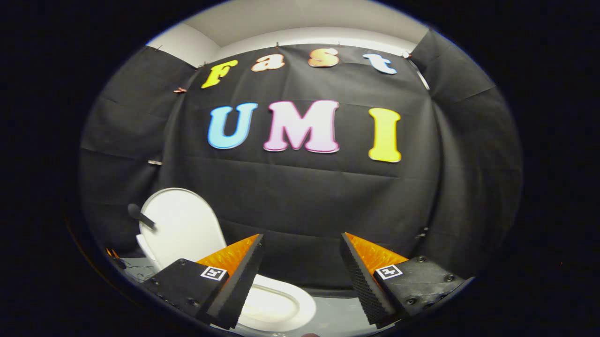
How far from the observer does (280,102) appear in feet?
2.62

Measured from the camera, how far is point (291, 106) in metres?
0.78

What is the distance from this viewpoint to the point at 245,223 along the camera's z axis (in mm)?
764

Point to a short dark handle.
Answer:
[139, 215]

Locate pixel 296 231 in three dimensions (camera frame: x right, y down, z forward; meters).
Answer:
(-0.036, 0.325, 0.719)

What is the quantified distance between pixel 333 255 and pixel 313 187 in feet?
1.39

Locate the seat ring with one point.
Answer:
[286, 306]

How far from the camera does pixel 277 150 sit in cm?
76.8

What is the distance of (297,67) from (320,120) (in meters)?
0.55

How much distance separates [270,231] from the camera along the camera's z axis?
0.74 m

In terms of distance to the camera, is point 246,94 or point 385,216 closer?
point 385,216

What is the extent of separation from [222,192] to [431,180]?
1.19 m

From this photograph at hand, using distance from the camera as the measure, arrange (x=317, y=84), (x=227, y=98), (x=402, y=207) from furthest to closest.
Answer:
(x=227, y=98) → (x=317, y=84) → (x=402, y=207)

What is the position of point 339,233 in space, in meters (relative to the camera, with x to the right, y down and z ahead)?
(0.173, 0.331, 0.686)

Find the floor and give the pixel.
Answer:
(335, 316)

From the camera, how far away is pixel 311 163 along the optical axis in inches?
28.96

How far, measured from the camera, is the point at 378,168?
68.5 cm

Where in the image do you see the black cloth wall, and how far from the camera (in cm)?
(300, 201), 72.9 cm

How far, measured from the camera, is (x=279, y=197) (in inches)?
29.38

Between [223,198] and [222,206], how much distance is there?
0.177 feet
